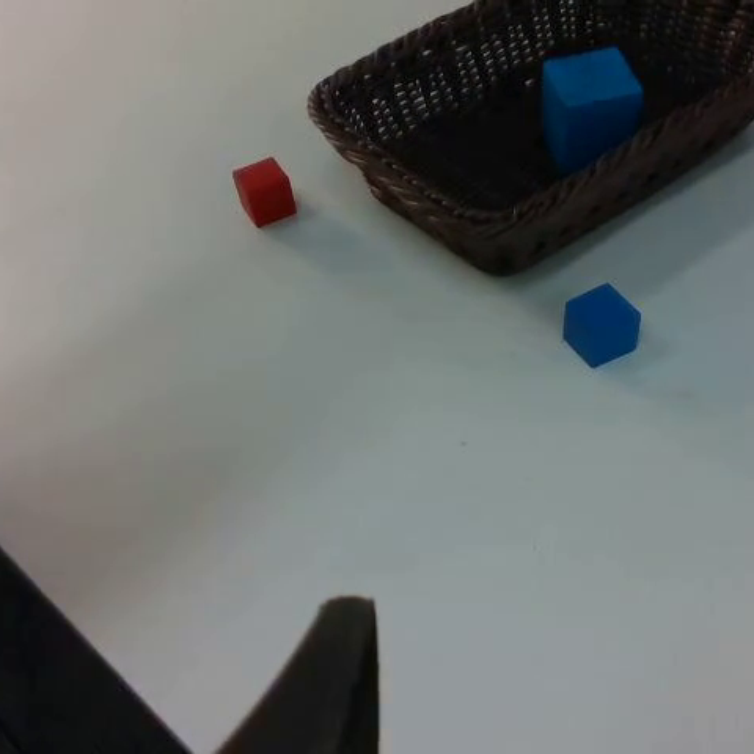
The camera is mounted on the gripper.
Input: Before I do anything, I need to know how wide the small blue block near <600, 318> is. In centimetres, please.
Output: I'd estimate 4.2 centimetres.
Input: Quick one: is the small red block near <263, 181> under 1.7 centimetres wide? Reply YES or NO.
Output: NO
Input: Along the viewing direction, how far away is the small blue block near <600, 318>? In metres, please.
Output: 0.509 metres, roughly.
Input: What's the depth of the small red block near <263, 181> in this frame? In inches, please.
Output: 24.1 inches, roughly.
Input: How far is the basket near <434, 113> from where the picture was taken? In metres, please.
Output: Roughly 0.657 metres from the viewpoint.
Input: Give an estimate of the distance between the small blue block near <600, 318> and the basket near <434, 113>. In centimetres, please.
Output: ~23.0 centimetres
